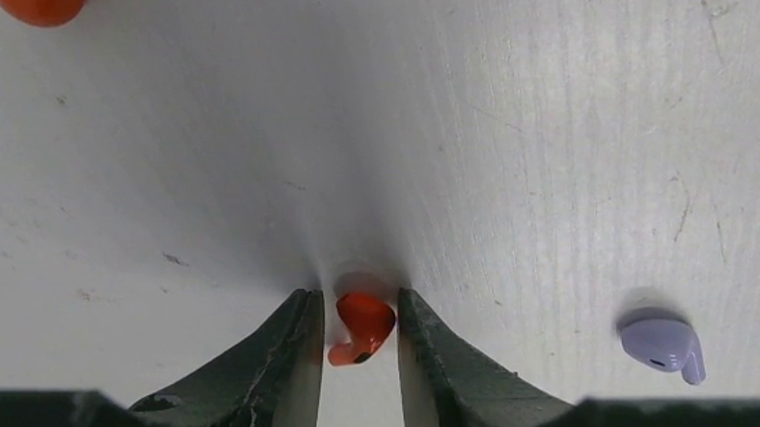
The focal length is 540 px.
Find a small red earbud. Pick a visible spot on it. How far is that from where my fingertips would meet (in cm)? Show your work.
Where the fingertips would meet: at (357, 299), depth: about 14.9 cm
Small red earbud: at (371, 321), depth: about 14.5 cm
Ahead = object depth - fingertip depth = 14.5 - 14.9 = -0.4 cm
Right of the fingertips: about 0.4 cm
Down from the fingertips: about 0.5 cm
Straight-line distance = sqrt(ahead^2 + right^2 + down^2) = sqrt((-0.4)^2 + 0.4^2 + 0.5^2) = 0.8 cm
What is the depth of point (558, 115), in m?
0.112
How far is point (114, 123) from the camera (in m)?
0.122
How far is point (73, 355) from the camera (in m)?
0.181
